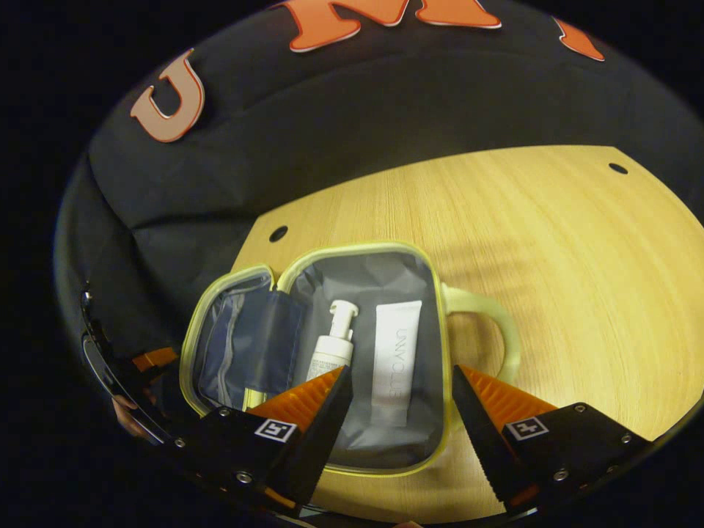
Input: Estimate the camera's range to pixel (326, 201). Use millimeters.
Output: ~526 mm.
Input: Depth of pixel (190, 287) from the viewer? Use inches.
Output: ~18.9 in.
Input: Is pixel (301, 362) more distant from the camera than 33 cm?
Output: No.
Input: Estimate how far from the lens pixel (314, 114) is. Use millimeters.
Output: ~403 mm.
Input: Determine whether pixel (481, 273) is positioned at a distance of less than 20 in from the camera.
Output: Yes.
